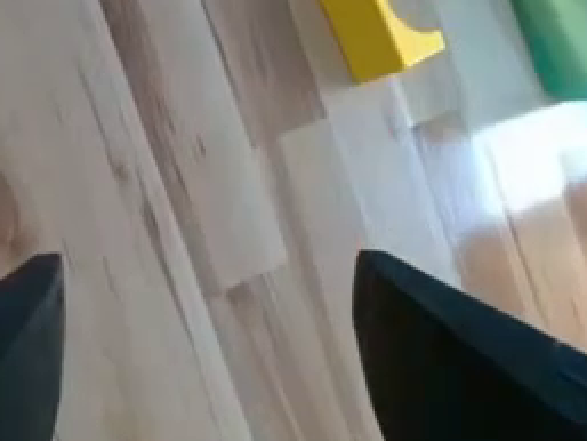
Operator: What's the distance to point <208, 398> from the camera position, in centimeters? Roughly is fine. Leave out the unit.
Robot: 29
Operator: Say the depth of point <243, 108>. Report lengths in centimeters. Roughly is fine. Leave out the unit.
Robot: 31
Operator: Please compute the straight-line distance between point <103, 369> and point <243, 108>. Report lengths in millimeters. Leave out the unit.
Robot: 119
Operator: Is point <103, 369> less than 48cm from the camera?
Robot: yes
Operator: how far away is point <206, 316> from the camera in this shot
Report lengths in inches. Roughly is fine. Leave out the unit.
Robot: 11
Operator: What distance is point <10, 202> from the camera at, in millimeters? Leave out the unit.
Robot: 246
